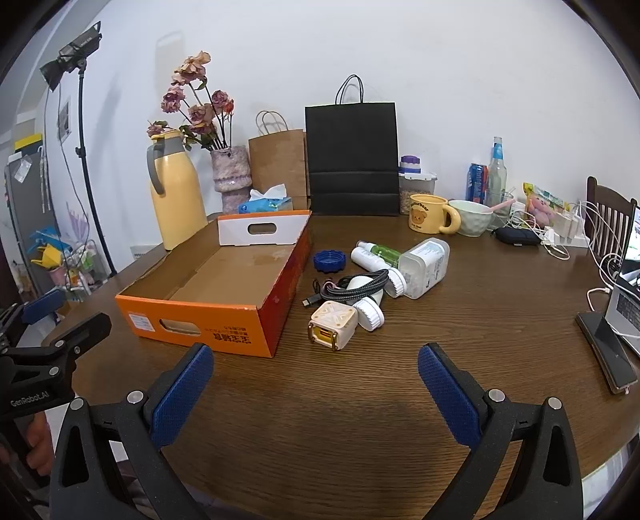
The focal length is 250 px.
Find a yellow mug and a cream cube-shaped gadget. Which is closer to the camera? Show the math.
Yellow mug: at (427, 212), depth ~ 50.8 cm
Cream cube-shaped gadget: at (334, 322), depth ~ 25.2 cm
Comparison: 25.2 < 50.8
Answer: cream cube-shaped gadget
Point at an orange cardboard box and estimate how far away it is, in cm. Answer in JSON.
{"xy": [174, 306], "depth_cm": 22.9}
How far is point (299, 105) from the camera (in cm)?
65.6
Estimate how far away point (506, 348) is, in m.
0.217
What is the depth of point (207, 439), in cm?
16.6
